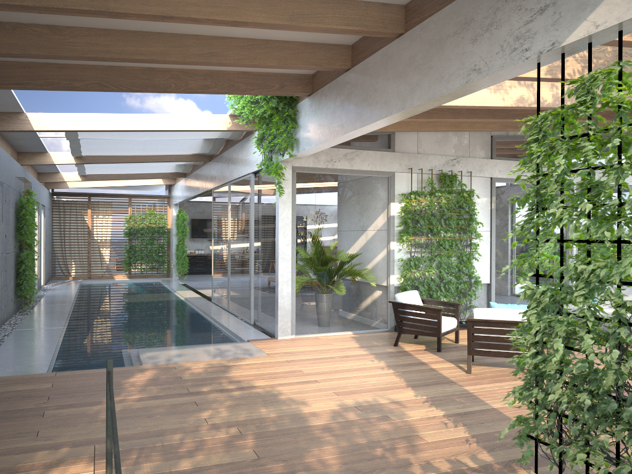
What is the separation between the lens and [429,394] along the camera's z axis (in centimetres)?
545

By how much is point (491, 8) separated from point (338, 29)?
1.40 metres

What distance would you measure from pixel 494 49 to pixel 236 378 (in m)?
4.21

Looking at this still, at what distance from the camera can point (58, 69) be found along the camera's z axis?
6001 mm

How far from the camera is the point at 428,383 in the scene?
5.86 metres

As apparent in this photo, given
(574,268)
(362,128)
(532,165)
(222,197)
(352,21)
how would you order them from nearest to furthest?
1. (574,268)
2. (532,165)
3. (352,21)
4. (362,128)
5. (222,197)

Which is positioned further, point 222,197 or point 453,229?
point 222,197

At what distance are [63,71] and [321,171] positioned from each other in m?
3.95

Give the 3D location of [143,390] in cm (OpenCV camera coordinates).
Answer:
(-174, 155, 552)

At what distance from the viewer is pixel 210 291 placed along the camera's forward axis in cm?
1587

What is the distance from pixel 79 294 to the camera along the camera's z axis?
15.2m

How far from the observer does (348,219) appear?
29.0 feet

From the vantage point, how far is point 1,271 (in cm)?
934

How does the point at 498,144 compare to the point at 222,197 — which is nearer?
the point at 498,144

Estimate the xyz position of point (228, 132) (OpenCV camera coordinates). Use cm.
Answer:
(-164, -196, 1028)

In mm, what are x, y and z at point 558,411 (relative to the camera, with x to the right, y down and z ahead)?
(1502, 1085, 3394)

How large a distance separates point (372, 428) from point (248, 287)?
5.86m

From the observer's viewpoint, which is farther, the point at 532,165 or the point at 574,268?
the point at 532,165

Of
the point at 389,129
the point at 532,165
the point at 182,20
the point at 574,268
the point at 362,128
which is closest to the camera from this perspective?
the point at 574,268

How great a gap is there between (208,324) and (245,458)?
6587 millimetres

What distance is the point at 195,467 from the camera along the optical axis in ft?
12.2

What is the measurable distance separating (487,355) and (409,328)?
5.32ft

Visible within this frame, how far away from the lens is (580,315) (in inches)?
124
